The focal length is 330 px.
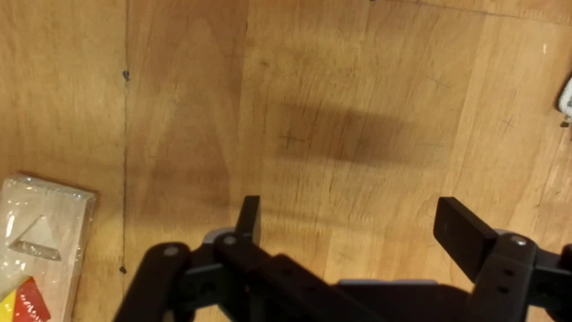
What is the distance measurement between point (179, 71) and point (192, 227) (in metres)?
0.11

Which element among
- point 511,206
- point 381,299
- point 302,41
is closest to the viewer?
point 381,299

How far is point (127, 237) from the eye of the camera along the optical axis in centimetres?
24.2

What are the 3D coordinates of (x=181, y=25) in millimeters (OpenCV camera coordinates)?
(-68, -88, 209)

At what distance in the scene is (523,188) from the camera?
9.54 inches

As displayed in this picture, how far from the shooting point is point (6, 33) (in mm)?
206

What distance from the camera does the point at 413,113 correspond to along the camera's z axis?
0.745 feet

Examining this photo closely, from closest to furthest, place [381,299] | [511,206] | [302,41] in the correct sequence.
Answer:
[381,299] → [302,41] → [511,206]

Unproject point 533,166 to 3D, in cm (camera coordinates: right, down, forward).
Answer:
(17.9, 0.3, 23.9)

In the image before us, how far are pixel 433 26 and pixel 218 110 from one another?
0.15 m

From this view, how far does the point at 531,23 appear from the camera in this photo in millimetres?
216

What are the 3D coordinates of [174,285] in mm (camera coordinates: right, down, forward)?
(-32, 35, 94)

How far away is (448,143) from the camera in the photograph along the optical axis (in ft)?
0.76

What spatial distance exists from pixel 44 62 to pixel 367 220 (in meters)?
0.24

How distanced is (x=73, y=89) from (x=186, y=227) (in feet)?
0.39

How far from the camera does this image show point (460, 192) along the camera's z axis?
0.24m

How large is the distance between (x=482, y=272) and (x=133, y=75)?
0.22 m

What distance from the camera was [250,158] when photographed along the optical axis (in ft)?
0.76

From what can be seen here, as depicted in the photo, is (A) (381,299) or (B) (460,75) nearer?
(A) (381,299)

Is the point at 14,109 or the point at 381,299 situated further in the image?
the point at 14,109

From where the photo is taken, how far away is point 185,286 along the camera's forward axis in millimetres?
106

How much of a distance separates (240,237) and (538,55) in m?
0.23

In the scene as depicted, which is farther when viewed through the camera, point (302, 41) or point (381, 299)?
point (302, 41)
